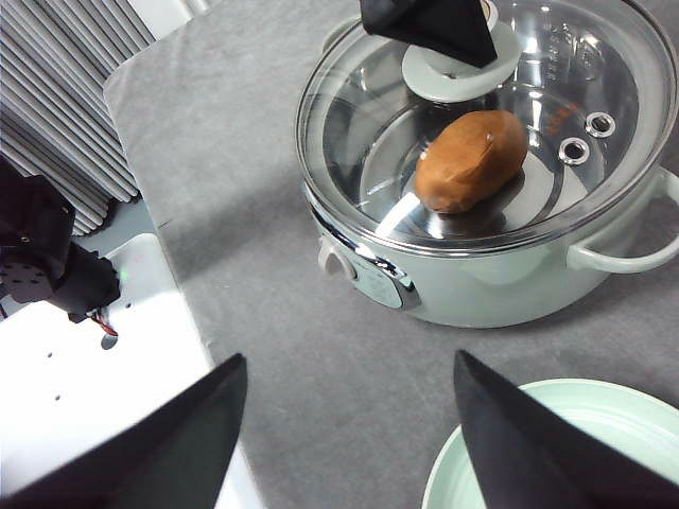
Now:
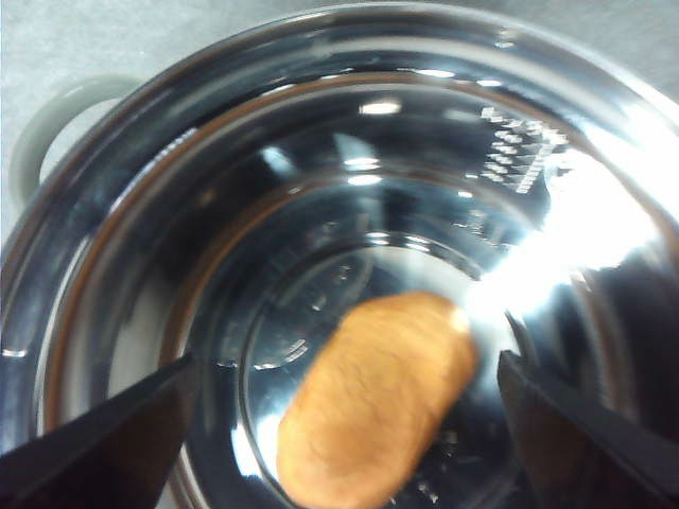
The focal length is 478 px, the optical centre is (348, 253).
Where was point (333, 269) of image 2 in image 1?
hidden
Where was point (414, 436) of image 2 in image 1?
[484, 151]
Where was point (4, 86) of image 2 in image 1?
[280, 65]
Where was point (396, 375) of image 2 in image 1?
[480, 128]
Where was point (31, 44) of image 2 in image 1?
[297, 46]
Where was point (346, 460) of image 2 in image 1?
[452, 158]
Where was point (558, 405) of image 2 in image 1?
on the gripper
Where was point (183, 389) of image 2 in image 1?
on the gripper
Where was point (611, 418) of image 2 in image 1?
on the gripper
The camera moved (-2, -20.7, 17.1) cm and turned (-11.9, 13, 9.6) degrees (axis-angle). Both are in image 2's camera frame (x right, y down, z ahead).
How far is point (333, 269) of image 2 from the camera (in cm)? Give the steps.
Same point in image 1: hidden, so can't triangulate
Depth ≈ 23.5 cm
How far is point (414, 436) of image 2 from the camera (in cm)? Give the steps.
Same point in image 1: (484, 151)
Lens distortion: small
Corrected for the turn = (484, 151) rotated by (11.9, -13, -9.6) degrees = (350, 33)
Shift in y = 33 − 436 = -403 px
Pixels from centre = 33 − 253 = -220 px
Depth = (focal length × move down − pixels from centre × move ahead) / shift = (478 × (-20.7) − (-220) × 17.1) / (-403) = (-9894.6 − (-3762)) / (-403) = -6132.6 / (-403) = 15.2 cm
